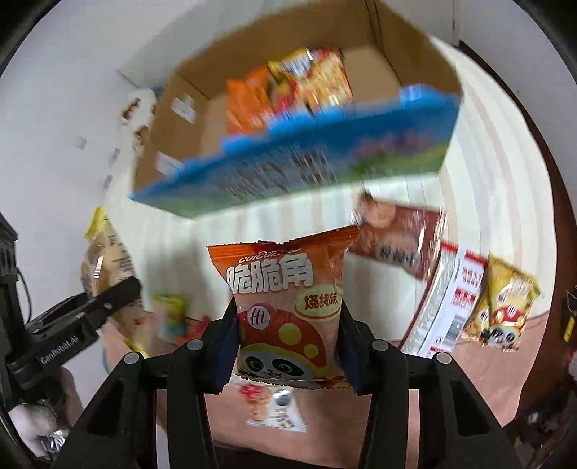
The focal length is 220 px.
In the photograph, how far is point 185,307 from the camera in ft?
0.940

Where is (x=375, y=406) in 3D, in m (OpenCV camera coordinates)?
(0.023, 0.044, 0.046)

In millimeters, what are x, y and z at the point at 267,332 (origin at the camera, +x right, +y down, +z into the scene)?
(-12, 36, 90)

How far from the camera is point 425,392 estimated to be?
0.176 ft

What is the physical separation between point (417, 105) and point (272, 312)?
0.161 m

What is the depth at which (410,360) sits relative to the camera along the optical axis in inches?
2.56

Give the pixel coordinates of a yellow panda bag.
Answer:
(500, 306)

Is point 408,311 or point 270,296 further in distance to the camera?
point 408,311

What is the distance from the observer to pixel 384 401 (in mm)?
46

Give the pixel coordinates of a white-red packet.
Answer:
(446, 306)

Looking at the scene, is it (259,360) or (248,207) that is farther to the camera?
(248,207)

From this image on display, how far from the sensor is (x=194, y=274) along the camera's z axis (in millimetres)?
285

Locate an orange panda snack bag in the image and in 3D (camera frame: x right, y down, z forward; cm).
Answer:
(289, 306), at (-0.2, 2.4, 8.9)

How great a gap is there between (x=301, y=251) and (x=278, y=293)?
0.020 meters

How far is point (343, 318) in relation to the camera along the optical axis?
3.57 inches

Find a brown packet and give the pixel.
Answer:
(401,237)

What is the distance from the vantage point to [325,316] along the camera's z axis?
86mm

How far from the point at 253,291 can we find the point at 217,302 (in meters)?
0.199

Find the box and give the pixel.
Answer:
(407,39)

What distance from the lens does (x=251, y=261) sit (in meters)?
0.100

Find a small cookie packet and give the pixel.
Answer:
[274, 407]

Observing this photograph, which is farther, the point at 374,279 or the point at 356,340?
the point at 374,279

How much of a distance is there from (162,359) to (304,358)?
59 millimetres
